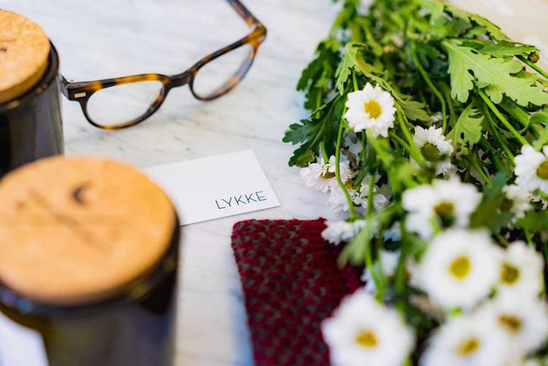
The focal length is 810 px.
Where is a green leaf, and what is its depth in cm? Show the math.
Location: (319, 73)
Endpoints: (307, 108), (332, 39)
Span in pixels = √((332 - 307)² + (108 - 39)²) = 73 px
Physical span ≈ 4.2 cm
Distance from the camera = focal length × physical span / span in pixels = 810 × 4.2 / 73 = 46.6 cm
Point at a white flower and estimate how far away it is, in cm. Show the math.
Location: (460, 268)
Endpoints: (428, 295), (491, 241)
Span in pixels = √((491 - 428)² + (295 - 241)²) = 83 px
Physical span ≈ 3.0 cm
Distance from the camera = focal length × physical span / span in pixels = 810 × 3.0 / 83 = 29.3 cm
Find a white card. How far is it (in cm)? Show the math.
Location: (215, 186)
Endpoints: (141, 170), (271, 187)
Span in pixels = √((271 - 141)² + (187 - 170)²) = 131 px
Physical span ≈ 6.9 cm
Distance from the camera = focal length × physical span / span in pixels = 810 × 6.9 / 131 = 42.7 cm
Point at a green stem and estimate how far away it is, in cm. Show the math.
Location: (339, 173)
Endpoints: (342, 114), (351, 219)
Span in pixels = √((351 - 342)² + (219 - 114)²) = 105 px
Physical span ≈ 5.0 cm
Distance from the camera = focal length × physical span / span in pixels = 810 × 5.0 / 105 = 38.6 cm
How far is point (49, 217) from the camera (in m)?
0.294
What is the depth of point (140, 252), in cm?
29.2
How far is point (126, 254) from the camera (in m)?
0.290
